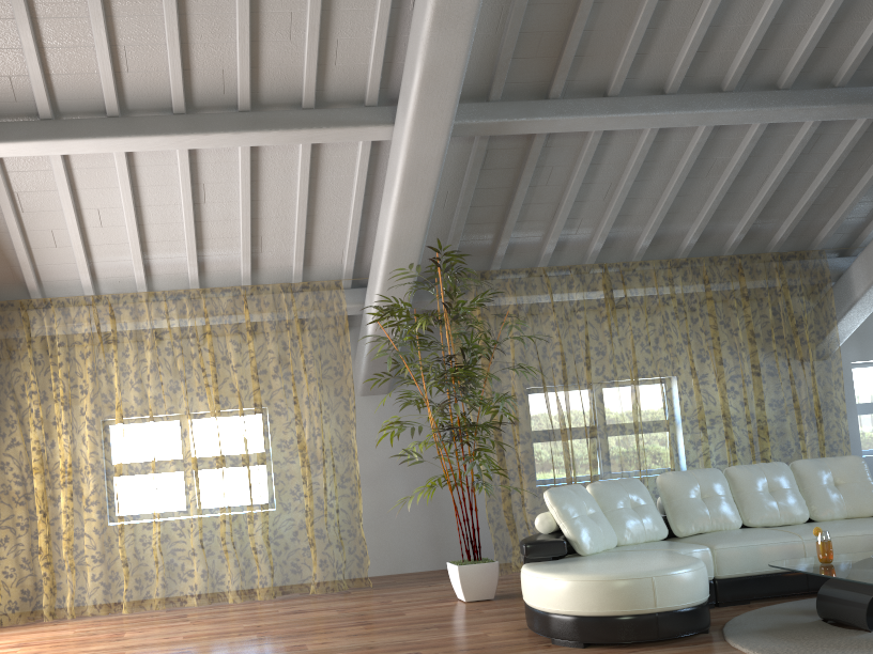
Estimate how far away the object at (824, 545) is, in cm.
489.2
